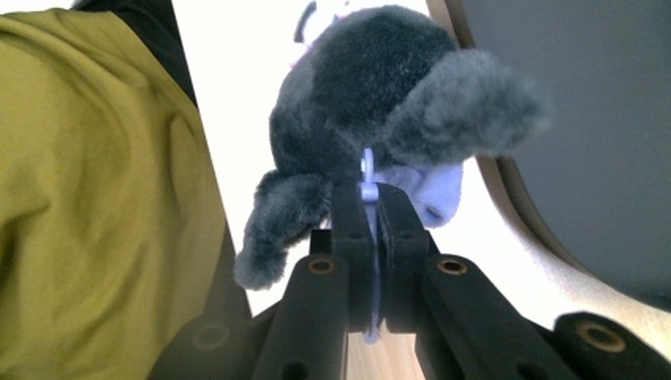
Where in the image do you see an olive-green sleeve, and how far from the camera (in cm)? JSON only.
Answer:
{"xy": [95, 197], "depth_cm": 24.8}

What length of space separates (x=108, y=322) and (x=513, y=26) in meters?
0.325

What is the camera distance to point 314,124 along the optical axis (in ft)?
0.382

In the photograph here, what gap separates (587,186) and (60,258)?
32.3 centimetres

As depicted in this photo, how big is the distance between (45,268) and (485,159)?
0.956 ft

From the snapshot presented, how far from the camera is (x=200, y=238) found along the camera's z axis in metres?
0.266

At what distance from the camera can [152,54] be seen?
0.293 metres

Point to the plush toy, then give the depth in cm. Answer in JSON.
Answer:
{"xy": [380, 95], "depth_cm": 10.1}

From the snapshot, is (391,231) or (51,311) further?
(51,311)

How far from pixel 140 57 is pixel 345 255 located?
11.93 inches

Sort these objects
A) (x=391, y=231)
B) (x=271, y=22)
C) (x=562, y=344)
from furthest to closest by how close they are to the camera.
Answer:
(x=271, y=22)
(x=391, y=231)
(x=562, y=344)

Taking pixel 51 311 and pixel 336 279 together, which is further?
pixel 51 311

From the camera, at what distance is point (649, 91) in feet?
0.509

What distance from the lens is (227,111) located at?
0.201m

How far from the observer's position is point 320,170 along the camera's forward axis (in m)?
0.125

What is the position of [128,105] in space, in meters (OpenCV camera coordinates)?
(-0.149, -0.062, 0.249)

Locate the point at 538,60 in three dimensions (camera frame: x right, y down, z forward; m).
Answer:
(0.099, -0.063, 0.165)

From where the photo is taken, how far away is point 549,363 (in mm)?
47

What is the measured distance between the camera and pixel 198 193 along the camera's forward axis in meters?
0.267
